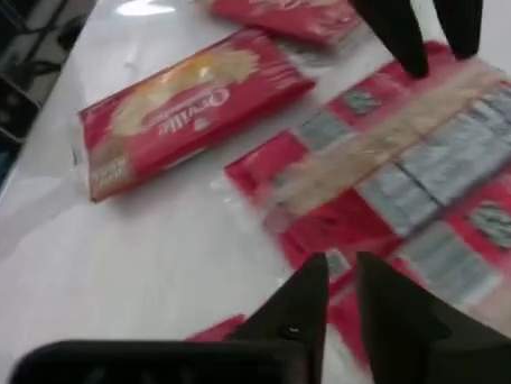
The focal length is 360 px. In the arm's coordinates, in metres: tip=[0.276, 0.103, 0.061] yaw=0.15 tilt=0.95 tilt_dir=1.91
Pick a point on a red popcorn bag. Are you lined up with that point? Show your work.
Red popcorn bag: at (166, 118)
Spot straight below the gripper: (364, 318)
Offset right in the picture ≈ -0.116 m
Offset up in the picture ≈ 0.135 m
Picture right, in the arm's axes = (cos(yaw), sin(yaw)) = (cos(0.15), sin(0.15)) = (0.989, 0.149)
Picture up, in the arm's axes = (-sin(yaw), cos(yaw)) = (-0.149, 0.989)
Move = offset right × picture right + offset up × picture up = -0.116 × (0.989, 0.149) + 0.135 × (-0.149, 0.989) = (-0.135, 0.116) m
Goal = tip + move = (0.276, 0.103) + (-0.135, 0.116) = (0.141, 0.219) m
Length of the move = √((-0.135)² + 0.116²) = 0.178 m
Lined up (within 0.02 m)? 0.178 ≥ 0.02, so no
